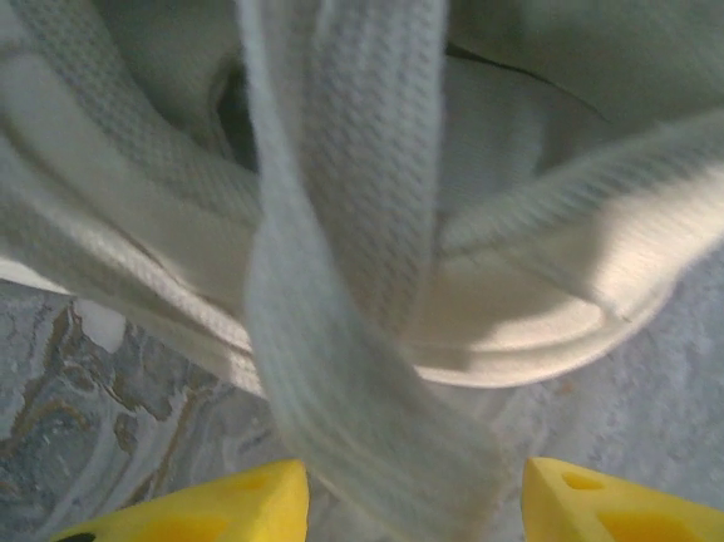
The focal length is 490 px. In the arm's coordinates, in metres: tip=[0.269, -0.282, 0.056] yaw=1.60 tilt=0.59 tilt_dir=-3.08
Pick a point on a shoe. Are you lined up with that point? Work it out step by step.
Shoe: pixel (474, 212)
Going straight down, the gripper lands at: (414, 487)
Gap right in the picture ≈ 0.009 m
Gap up in the picture ≈ 0.041 m
Picture right, in the arm's axes = (cos(yaw), sin(yaw)) = (cos(1.60), sin(1.60)) = (-0.029, 1.000)
Picture up, in the arm's axes = (-sin(yaw), cos(yaw)) = (-1.000, -0.029)
Move = gap right * picture right + gap up * picture up = 0.009 * (-0.029, 1.000) + 0.041 * (-1.000, -0.029) = (-0.041, 0.008) m
Target = tip + move = (0.269, -0.282) + (-0.041, 0.008) = (0.228, -0.274) m
Length of the move = sqrt((-0.041)^2 + 0.008^2) = 0.042 m
Lined up (within 0.02 m)? 0.042 >= 0.02, so no
